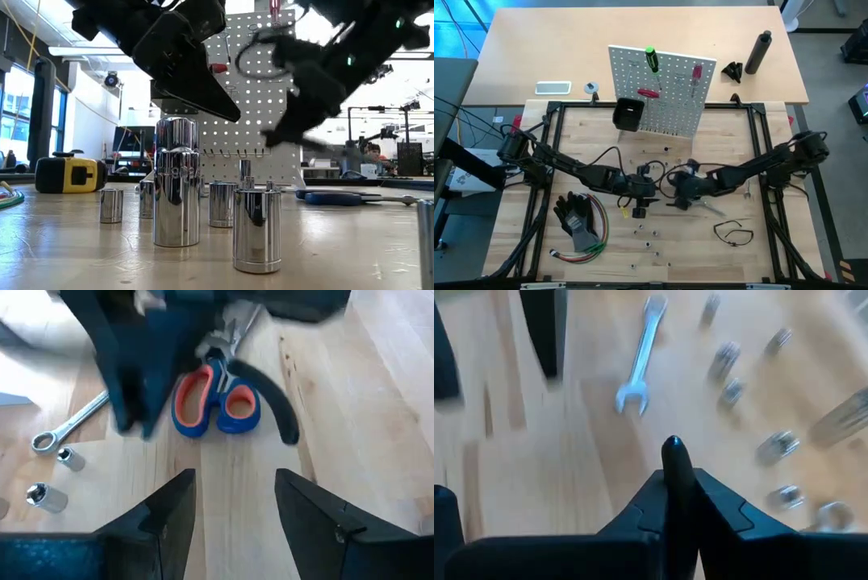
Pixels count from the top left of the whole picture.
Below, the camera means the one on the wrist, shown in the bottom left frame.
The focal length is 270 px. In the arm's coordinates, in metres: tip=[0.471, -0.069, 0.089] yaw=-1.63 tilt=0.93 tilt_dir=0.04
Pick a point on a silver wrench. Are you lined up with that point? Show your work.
Silver wrench: at (71, 425)
Where the gripper would land if lowered vertically: (248, 532)
Gap right in the picture ≈ -0.158 m
Gap up in the picture ≈ 0.097 m
Picture right, in the arm's axes = (cos(yaw), sin(yaw)) = (cos(-1.63), sin(-1.63)) = (-0.059, -0.998)
Picture up, in the arm's axes = (-sin(yaw), cos(yaw)) = (0.998, -0.059)
Move = gap right * picture right + gap up * picture up = -0.158 * (-0.059, -0.998) + 0.097 * (0.998, -0.059) = (0.106, 0.152) m
Goal = tip + move = (0.471, -0.069) + (0.106, 0.152) = (0.577, 0.083) m
Distance to move = sqrt(0.106^2 + 0.152^2) = 0.185 m
Lined up (within 0.02 m)? 0.185 >= 0.02, so no
